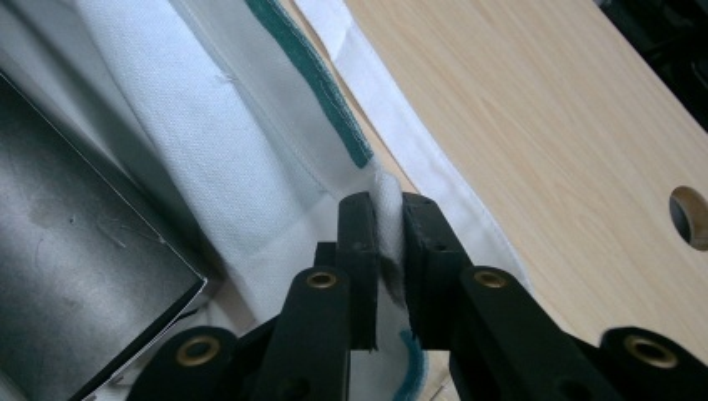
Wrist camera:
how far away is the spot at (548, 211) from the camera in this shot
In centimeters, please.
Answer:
Around 22.6 cm.
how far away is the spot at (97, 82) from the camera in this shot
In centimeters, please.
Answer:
Around 15.3 cm.
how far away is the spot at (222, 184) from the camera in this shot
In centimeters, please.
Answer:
Around 11.2 cm.
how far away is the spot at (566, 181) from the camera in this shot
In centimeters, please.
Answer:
Around 23.6 cm.
